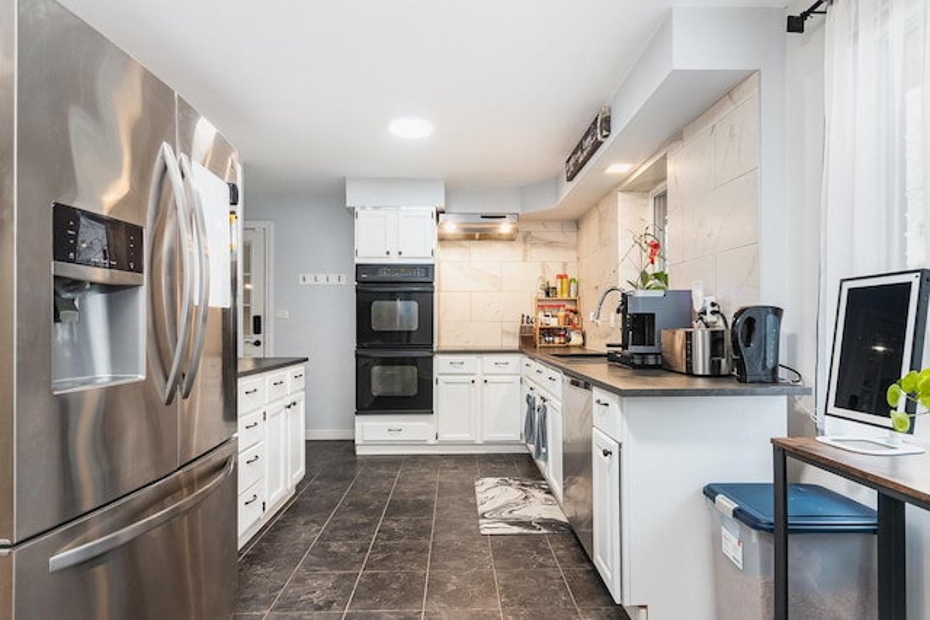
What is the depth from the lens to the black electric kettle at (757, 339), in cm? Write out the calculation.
Edges: (757, 305), (754, 383)
Real size across the view ≈ 29.2 cm
Size in pixels = √((757 - 754)² + (383 - 305)²) = 78 px
Focal length ≈ 510 px
Depth = focal length · real size / size in pixels = 510 · 29.2 / 78 = 190.9 cm
